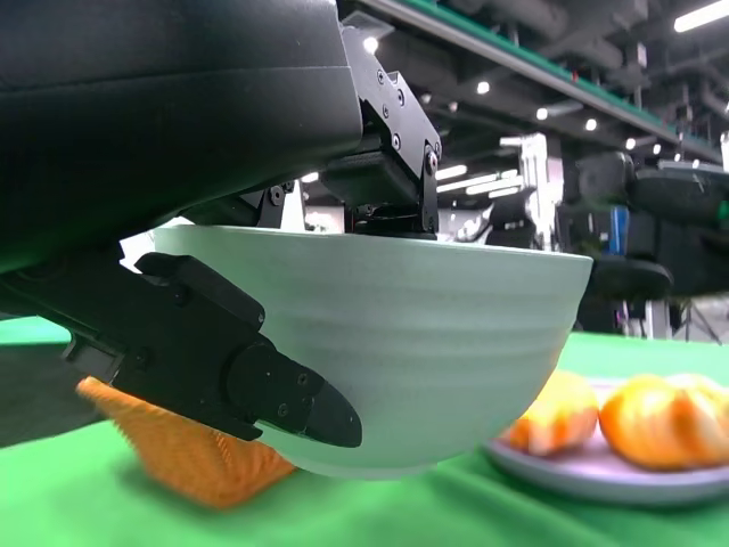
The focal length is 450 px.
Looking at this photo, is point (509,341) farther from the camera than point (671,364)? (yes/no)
No
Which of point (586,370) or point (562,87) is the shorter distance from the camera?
Point (586,370)
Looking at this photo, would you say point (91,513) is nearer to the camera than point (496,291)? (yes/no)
No
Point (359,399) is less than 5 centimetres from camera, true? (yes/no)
No
